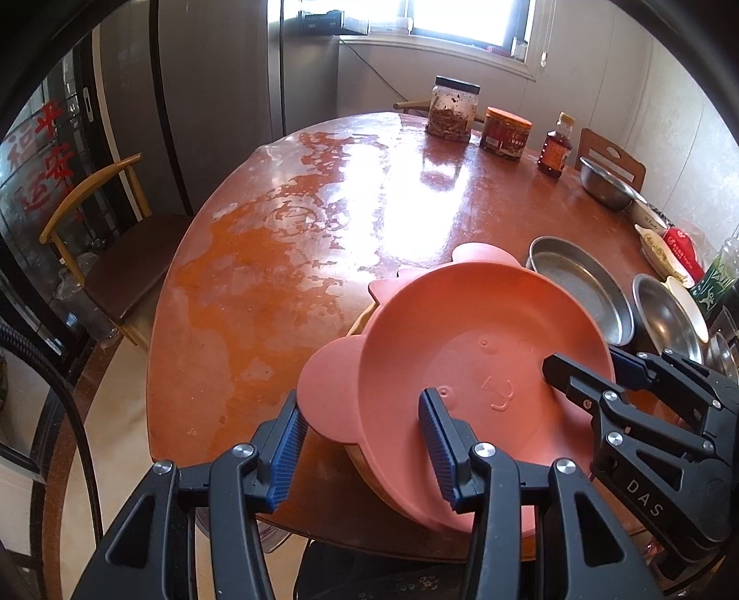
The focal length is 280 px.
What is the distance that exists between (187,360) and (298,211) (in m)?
0.182

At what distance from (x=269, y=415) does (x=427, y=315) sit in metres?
0.104

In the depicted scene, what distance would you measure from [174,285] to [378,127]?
0.514m

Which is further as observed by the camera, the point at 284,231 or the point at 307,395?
the point at 284,231

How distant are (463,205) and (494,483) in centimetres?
31.5

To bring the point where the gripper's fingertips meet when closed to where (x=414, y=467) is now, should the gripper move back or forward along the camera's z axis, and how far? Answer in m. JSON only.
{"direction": "back", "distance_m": 0.026}

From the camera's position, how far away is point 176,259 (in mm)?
218

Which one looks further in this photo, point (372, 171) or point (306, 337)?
point (372, 171)

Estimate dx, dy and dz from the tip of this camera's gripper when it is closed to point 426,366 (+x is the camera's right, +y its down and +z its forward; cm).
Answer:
(3.1, -1.2, 1.0)

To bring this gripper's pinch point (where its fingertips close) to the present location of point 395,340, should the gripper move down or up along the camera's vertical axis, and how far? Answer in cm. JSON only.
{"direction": "up", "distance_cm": 2.6}

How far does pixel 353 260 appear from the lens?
0.228 m

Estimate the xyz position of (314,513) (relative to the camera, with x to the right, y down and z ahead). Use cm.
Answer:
(-2.7, 9.8, 11.9)

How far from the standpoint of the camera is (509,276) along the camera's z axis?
6.17 inches

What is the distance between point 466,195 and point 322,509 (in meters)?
0.361

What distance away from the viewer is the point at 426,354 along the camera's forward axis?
14.4 centimetres

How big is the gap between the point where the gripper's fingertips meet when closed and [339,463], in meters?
0.043

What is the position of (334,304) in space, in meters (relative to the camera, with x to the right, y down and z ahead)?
(-0.023, -0.012, 0.199)

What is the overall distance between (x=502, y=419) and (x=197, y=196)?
4.081 ft

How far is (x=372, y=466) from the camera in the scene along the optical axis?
91 millimetres

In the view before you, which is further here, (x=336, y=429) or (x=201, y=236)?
(x=201, y=236)

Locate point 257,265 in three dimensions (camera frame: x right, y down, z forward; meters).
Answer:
(-0.090, -0.047, 0.218)

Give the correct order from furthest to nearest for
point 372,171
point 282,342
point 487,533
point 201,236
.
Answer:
point 372,171 > point 201,236 > point 282,342 > point 487,533

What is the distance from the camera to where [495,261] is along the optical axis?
156 millimetres

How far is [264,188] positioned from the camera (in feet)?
0.974

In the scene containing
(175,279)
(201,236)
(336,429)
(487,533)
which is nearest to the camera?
(487,533)

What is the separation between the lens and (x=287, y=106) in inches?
27.57

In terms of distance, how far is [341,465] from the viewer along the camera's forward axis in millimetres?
136
